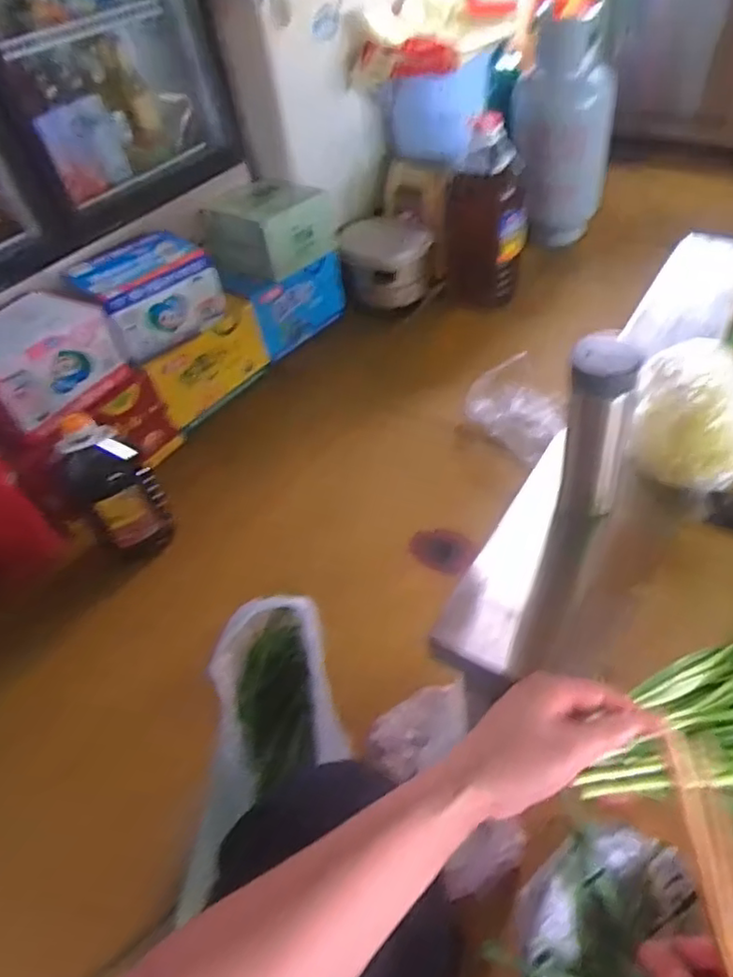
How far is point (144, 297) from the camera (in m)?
1.434
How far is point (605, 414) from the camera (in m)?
0.590
